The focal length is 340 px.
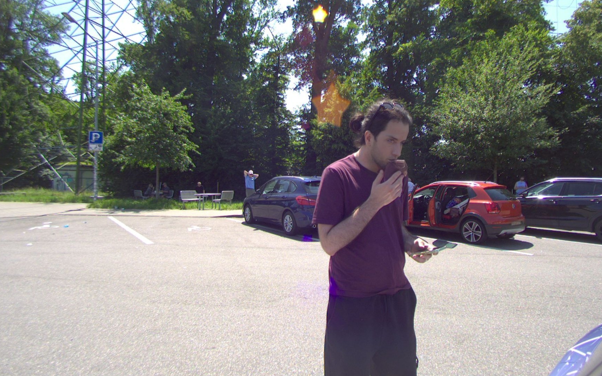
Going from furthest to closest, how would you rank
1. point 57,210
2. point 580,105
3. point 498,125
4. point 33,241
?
point 580,105
point 498,125
point 57,210
point 33,241

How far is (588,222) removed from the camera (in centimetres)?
870

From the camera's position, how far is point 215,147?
30.0 metres

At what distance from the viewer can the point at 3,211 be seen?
48.1ft

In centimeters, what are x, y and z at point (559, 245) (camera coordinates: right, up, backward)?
(590, -127, -785)

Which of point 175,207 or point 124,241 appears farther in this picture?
point 175,207

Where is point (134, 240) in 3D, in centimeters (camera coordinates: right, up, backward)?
(-393, -120, -822)

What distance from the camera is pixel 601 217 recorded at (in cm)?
871

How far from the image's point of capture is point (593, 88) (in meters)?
21.8

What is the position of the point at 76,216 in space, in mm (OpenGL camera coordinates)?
(-8578, -1052, -13325)

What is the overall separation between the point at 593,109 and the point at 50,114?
6622 centimetres

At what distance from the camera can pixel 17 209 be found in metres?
15.5

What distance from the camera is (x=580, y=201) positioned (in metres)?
8.86

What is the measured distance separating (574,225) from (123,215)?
14997mm

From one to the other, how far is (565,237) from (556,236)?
0.21 m

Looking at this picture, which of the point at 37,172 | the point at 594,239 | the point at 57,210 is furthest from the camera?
the point at 37,172

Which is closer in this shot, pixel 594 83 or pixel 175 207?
pixel 175 207

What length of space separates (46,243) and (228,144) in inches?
925

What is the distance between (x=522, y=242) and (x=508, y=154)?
34.0ft

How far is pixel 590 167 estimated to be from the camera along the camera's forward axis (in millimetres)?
19151

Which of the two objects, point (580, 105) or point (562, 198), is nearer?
point (562, 198)

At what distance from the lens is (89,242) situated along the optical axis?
26.0ft

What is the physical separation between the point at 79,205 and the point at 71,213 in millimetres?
4342
